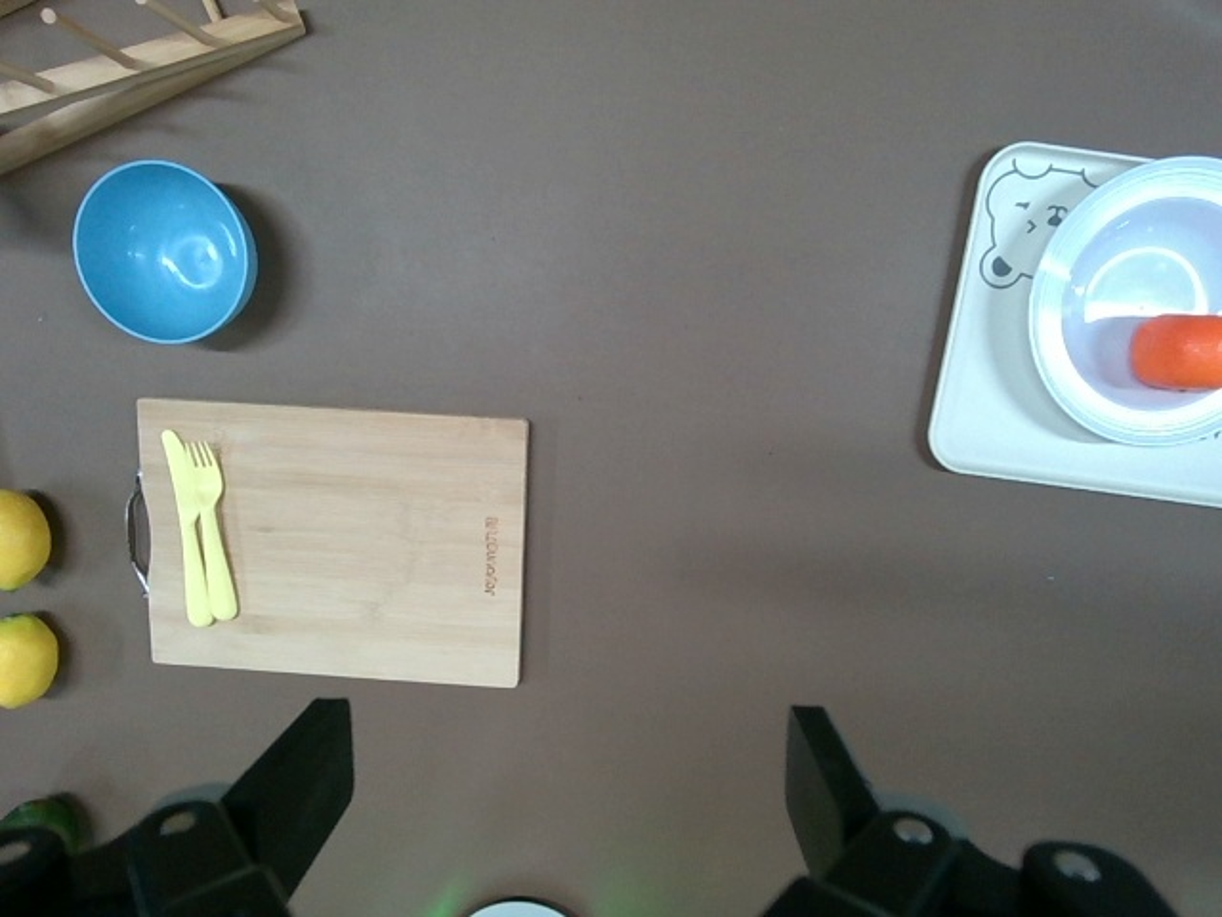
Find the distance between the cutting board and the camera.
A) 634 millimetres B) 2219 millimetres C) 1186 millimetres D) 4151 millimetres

A)

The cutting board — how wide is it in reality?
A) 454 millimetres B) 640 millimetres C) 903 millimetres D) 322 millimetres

D)

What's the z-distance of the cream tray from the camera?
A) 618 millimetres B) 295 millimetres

A)

